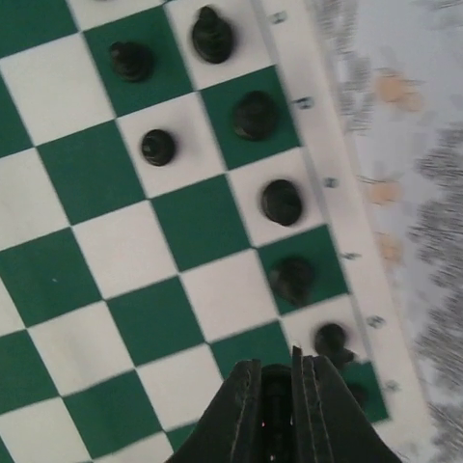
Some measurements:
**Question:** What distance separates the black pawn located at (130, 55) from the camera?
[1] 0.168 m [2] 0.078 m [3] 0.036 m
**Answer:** 1

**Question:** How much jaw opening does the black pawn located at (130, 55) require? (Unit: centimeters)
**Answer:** 1.7 cm.

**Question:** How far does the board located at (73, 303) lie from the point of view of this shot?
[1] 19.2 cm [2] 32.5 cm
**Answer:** 1

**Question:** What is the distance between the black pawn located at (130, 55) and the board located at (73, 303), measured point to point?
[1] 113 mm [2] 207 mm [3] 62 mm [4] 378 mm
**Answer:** 1

